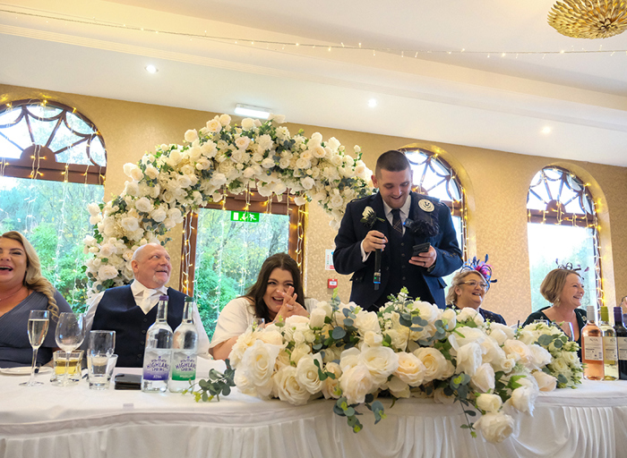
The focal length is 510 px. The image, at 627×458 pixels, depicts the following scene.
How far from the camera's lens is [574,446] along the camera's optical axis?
1280mm

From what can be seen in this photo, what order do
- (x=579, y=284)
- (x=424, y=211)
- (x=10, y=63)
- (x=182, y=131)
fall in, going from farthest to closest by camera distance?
(x=182, y=131) > (x=10, y=63) > (x=579, y=284) > (x=424, y=211)

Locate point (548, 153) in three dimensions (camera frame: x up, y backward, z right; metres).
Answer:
(1.00, -6.79, 3.12)

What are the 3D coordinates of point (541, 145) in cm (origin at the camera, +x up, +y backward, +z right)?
(106, -650, 290)

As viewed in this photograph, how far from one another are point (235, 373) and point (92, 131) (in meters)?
4.89

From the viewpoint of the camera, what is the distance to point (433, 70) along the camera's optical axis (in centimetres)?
524

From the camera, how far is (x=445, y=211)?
2396mm

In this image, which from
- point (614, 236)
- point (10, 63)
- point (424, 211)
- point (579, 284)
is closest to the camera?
point (424, 211)

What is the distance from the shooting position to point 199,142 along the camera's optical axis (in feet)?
12.5

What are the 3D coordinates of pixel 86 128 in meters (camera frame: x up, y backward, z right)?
(1.06, -5.38, -2.38)

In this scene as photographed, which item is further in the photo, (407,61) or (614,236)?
(614,236)

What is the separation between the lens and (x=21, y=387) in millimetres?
1238

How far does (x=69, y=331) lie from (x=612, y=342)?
5.63 feet

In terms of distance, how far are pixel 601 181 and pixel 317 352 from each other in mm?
7210

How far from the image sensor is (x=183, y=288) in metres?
5.41

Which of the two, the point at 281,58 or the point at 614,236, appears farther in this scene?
the point at 614,236

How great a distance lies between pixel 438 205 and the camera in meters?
2.38

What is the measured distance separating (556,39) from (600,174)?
315cm

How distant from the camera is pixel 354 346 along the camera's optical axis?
1.17 m

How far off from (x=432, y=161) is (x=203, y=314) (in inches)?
135

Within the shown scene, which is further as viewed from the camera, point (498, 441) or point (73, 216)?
point (73, 216)

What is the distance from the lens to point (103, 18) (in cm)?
426

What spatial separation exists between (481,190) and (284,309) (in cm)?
519
